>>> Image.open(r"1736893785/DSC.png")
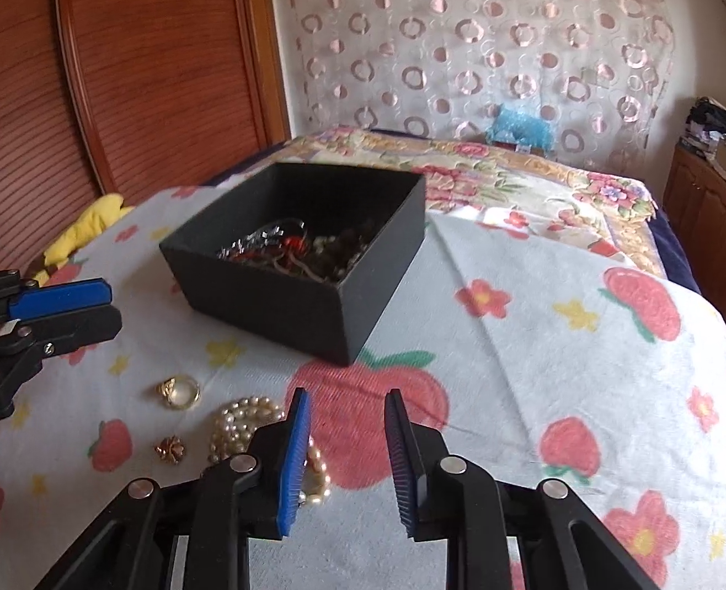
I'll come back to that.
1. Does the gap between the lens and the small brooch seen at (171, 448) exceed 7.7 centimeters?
Yes.
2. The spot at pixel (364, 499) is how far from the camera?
12.2 centimeters.
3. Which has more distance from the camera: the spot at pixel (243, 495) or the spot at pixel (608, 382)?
The spot at pixel (608, 382).
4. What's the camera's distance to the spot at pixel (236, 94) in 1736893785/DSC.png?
105.3 centimeters.
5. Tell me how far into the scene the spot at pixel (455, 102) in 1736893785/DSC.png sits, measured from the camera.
170.4 centimeters.
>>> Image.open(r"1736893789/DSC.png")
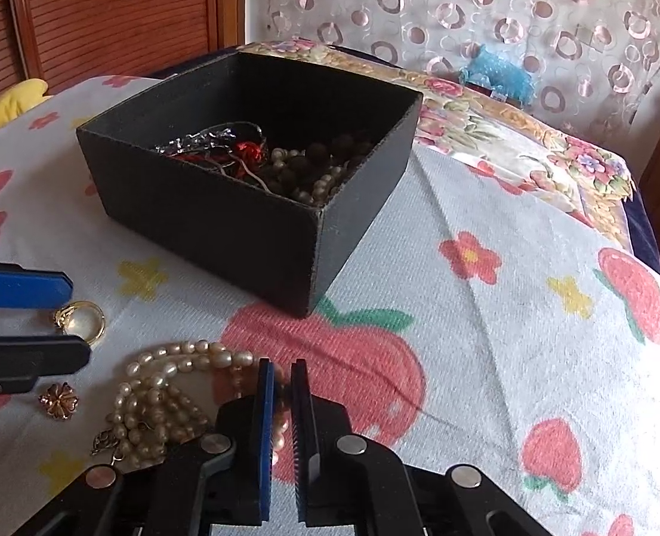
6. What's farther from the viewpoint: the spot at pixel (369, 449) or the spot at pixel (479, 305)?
The spot at pixel (479, 305).
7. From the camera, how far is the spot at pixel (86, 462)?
9.3 centimeters.
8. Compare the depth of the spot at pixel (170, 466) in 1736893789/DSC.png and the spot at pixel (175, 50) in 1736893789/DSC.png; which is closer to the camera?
The spot at pixel (170, 466) in 1736893789/DSC.png.
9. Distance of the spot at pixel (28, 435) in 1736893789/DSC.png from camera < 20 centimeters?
Yes.
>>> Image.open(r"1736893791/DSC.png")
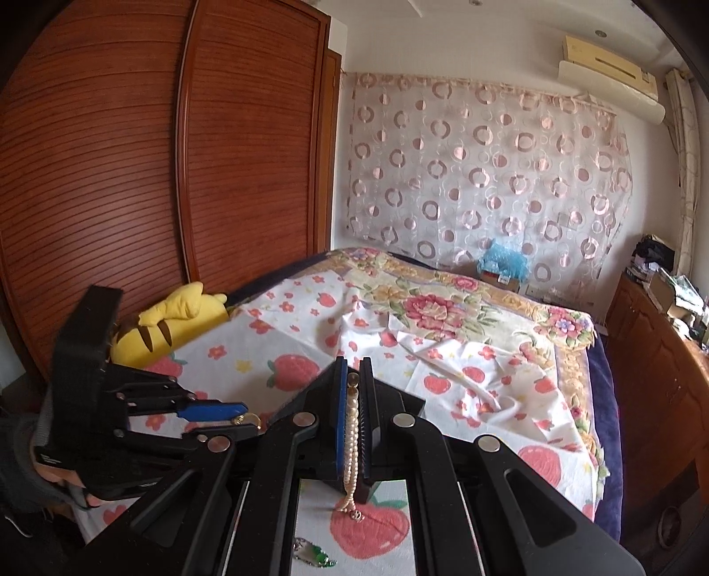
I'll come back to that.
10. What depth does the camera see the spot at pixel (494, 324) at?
103.1 centimeters.
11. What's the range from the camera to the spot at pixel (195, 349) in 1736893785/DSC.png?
19.0 centimeters.
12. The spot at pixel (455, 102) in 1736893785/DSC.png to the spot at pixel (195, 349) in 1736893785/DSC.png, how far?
201.4 centimeters.
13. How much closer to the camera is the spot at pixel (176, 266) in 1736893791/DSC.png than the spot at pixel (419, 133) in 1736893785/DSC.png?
109.1 centimeters.
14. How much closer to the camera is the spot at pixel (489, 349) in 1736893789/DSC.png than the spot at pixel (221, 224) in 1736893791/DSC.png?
78.1 centimeters.
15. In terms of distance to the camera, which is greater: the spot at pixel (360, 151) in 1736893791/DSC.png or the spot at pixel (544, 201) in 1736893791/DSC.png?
The spot at pixel (360, 151) in 1736893791/DSC.png.
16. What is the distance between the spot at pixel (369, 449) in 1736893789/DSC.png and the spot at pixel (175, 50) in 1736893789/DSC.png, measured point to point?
128.1 centimeters.
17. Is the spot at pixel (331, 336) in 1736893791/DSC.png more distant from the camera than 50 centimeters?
Yes.
